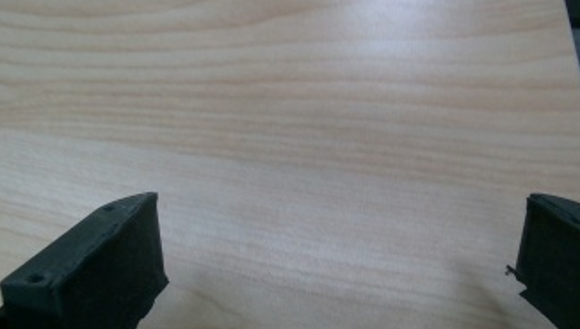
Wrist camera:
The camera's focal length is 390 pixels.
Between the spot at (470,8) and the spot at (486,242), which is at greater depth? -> The spot at (470,8).
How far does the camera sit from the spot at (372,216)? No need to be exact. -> 115 mm.
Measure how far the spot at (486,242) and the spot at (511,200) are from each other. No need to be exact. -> 17 mm.
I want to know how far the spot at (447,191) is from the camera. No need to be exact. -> 118 mm.
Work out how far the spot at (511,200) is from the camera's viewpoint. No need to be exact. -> 115 mm.
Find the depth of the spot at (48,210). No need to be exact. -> 123 mm.
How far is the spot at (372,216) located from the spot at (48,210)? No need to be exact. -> 100 mm.
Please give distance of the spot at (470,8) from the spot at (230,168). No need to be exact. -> 121 mm.
